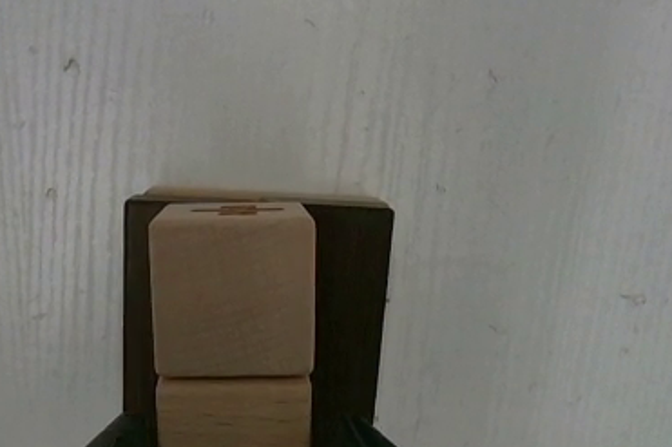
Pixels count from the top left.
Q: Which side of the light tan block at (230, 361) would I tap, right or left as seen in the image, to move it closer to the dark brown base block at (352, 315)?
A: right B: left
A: B
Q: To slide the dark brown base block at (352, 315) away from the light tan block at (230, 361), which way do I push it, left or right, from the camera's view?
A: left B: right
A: B
